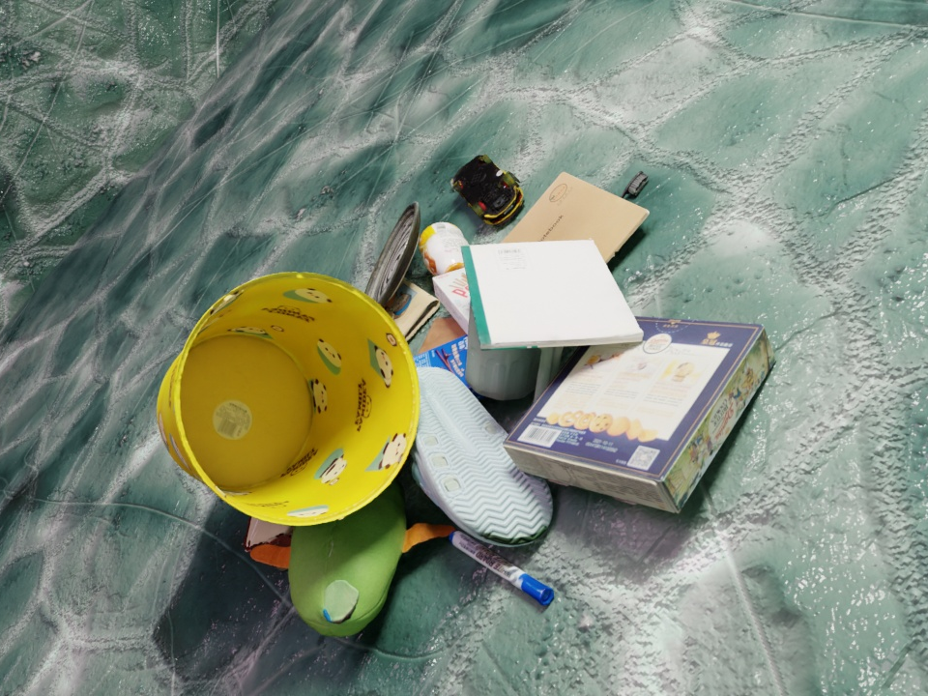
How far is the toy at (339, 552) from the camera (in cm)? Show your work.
Edges: (316, 631), (448, 525)
Physical span ≈ 17.7 cm
Apparent span = √((448 − 316)² + (631 − 525)²) = 169 px
Focal length ≈ 890 px
Distance = focal length × physical span / apparent span = 890 × 17.7 / 169 = 93.2 cm
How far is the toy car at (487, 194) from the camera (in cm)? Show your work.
Edges: (465, 163), (515, 216)
Physical span ≈ 9.9 cm
Apparent span = √((515 − 465)² + (216 − 163)²) = 73 px
Distance = focal length × physical span / apparent span = 890 × 9.9 / 73 = 120.7 cm
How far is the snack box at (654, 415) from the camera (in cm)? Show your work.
Edges: (505, 449), (764, 331)
Physical span ≈ 25.2 cm
Apparent span = √((764 − 505)² + (449 − 331)²) = 285 px
Distance = focal length × physical span / apparent span = 890 × 25.2 / 285 = 78.7 cm
